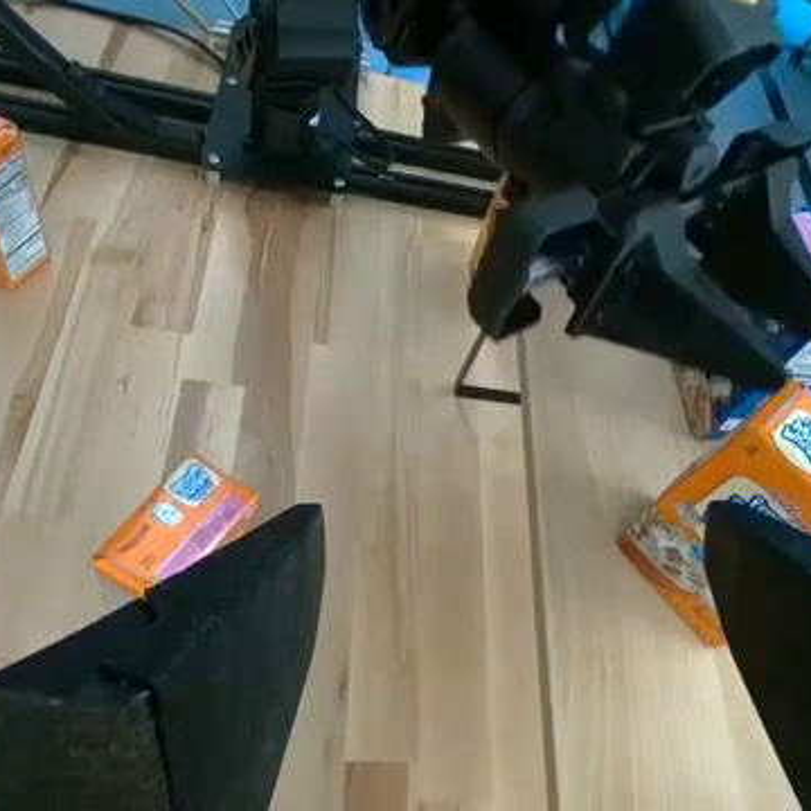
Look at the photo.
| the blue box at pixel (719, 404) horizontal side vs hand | right |
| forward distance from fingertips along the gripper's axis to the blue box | 28.8 cm |
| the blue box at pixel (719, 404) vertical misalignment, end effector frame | 8.6 cm down |
